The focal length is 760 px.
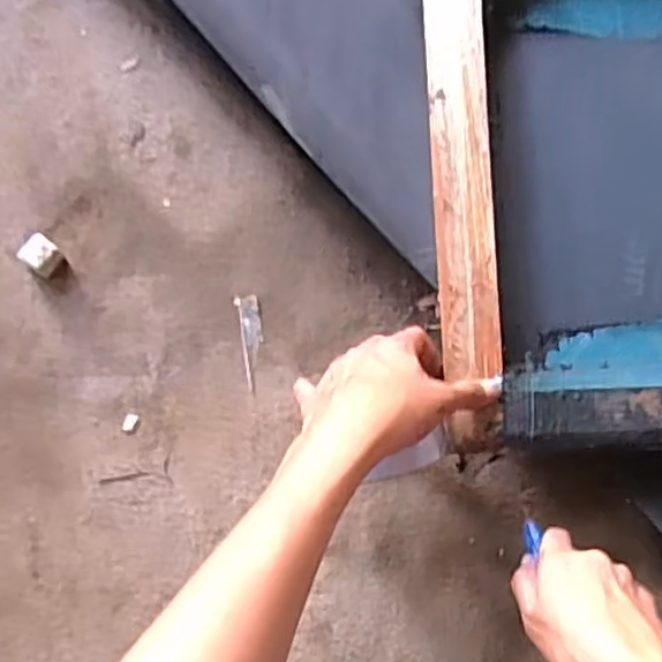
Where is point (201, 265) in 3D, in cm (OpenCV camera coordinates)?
(-8.4, -4.0, 58.1)

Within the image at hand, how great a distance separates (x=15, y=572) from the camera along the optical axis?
1.767 ft

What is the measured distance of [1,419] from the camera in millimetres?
567

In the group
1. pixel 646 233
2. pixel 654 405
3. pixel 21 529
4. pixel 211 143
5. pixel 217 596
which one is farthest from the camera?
pixel 211 143

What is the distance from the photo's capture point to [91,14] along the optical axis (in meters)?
0.633

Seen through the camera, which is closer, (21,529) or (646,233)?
(646,233)

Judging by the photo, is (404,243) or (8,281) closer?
(404,243)

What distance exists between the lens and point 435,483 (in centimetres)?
52.0

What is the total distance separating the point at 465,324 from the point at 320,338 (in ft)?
0.437

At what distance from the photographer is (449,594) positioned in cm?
50.1

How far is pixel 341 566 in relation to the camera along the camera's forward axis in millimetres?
514

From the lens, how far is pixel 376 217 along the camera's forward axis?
0.528 metres

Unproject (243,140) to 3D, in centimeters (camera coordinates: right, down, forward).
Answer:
(-5.4, -12.7, 59.9)

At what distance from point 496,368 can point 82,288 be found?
29.8cm

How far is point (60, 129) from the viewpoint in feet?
2.018

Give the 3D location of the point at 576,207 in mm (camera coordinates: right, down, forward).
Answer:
(161, -80, 503)

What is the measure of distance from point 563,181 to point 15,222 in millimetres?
373

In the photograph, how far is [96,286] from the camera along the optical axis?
58.7 cm

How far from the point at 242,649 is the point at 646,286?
35.1 centimetres

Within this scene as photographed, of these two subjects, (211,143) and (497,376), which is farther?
(211,143)

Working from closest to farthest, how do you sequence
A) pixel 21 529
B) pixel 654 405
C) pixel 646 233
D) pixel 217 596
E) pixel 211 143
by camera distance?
pixel 217 596, pixel 654 405, pixel 646 233, pixel 21 529, pixel 211 143

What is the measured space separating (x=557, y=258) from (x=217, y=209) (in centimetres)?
24.1

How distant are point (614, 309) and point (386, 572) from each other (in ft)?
0.767
